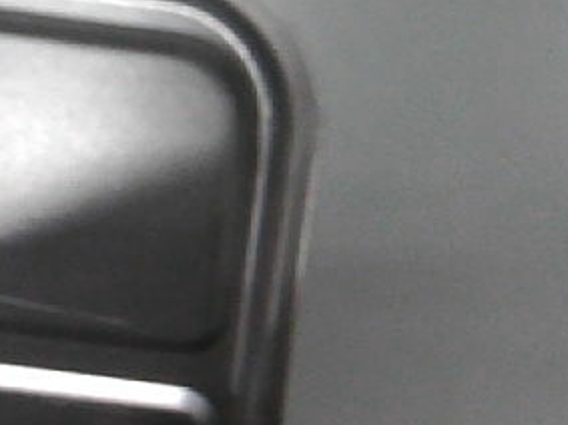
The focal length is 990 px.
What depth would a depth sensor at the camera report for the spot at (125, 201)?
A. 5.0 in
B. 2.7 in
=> A
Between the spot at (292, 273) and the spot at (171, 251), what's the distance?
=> 0.6 in
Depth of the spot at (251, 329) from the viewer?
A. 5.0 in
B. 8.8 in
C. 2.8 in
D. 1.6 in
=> A
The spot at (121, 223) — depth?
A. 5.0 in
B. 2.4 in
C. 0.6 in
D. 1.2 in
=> A
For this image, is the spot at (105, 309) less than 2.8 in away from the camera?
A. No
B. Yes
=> A
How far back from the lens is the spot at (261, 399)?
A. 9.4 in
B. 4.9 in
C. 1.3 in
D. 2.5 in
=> B
